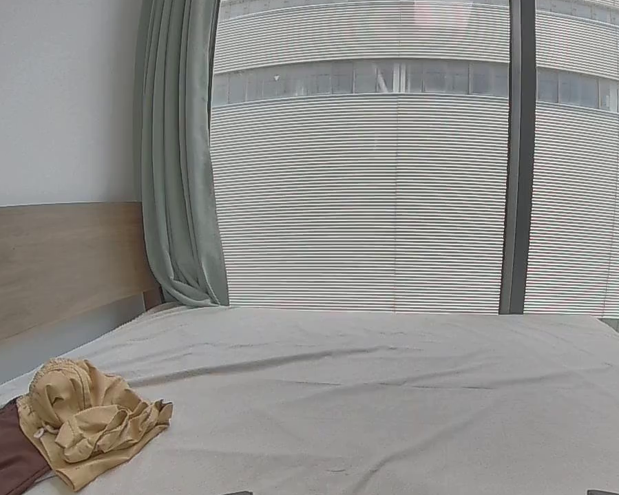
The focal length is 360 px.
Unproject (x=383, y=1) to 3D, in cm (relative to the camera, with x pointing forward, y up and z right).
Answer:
(147.5, 111.9, 26.0)

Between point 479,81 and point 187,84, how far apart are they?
125.1cm

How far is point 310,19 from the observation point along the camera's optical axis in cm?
156.5

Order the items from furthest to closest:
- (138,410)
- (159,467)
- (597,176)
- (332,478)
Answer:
(597,176), (138,410), (159,467), (332,478)

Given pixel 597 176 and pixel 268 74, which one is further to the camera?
pixel 268 74

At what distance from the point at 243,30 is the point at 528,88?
130.0cm

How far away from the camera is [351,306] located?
5.218ft

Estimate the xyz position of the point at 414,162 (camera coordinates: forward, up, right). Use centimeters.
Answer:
(148.5, 37.1, 43.2)

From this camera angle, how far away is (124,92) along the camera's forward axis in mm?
1609

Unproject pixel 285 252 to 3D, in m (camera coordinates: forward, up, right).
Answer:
(1.654, -0.020, -0.109)

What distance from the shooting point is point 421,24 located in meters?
1.437

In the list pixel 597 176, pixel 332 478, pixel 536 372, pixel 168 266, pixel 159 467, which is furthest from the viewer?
pixel 168 266

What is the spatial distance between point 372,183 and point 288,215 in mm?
395

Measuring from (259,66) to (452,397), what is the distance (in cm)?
159.4

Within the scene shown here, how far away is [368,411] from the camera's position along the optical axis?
65.7 centimetres

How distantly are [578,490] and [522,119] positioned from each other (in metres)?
1.352

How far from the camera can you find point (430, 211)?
58.37 inches

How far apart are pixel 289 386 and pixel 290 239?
915mm

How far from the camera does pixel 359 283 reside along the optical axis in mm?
1576

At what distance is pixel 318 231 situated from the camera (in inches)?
63.42

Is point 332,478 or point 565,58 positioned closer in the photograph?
point 332,478

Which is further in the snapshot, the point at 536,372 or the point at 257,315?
the point at 257,315

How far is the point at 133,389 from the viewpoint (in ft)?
2.752
